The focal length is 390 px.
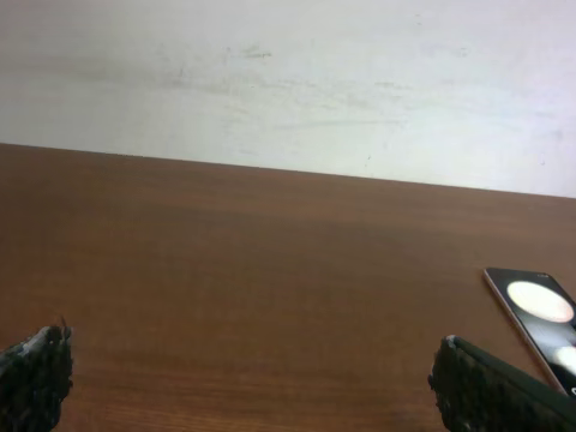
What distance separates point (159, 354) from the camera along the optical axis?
29.2cm

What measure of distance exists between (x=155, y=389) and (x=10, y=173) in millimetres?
428

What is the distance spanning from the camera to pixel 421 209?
21.94 inches

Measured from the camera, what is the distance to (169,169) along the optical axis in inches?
22.97

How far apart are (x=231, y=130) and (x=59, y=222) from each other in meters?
0.277

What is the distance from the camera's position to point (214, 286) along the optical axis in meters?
0.369

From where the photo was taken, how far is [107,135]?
596 mm

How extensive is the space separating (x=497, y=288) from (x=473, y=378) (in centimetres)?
36.7

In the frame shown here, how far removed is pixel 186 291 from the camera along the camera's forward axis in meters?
0.359

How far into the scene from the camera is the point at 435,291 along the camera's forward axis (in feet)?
1.321

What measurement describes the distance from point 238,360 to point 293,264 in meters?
0.138

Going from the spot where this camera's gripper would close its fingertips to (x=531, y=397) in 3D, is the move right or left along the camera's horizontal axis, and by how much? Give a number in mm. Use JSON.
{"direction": "right", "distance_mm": 51}

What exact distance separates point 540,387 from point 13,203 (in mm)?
542

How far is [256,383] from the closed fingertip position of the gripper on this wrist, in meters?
0.209

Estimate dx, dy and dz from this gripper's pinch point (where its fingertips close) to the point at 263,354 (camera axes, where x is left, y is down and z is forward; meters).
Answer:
(0.012, 0.076, 0.212)

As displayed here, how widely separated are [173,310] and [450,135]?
0.475 metres

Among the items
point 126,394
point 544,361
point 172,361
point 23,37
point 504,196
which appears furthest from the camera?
point 504,196

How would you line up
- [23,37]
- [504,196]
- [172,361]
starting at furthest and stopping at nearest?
[504,196]
[23,37]
[172,361]

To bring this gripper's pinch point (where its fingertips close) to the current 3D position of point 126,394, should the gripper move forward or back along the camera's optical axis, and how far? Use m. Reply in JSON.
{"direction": "forward", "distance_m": 0.165}

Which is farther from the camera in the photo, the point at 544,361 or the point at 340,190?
the point at 340,190

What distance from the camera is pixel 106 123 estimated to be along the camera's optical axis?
1.925 feet

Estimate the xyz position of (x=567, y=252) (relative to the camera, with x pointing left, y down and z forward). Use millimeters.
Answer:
(-341, 45, 499)

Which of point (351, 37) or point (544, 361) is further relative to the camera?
point (351, 37)

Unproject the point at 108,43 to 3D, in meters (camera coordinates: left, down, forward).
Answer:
(0.254, -0.243, 0.531)

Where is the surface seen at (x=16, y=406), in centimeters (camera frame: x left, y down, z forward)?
(5.0, 3.5, 6.8)

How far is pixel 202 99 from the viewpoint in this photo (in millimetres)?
569
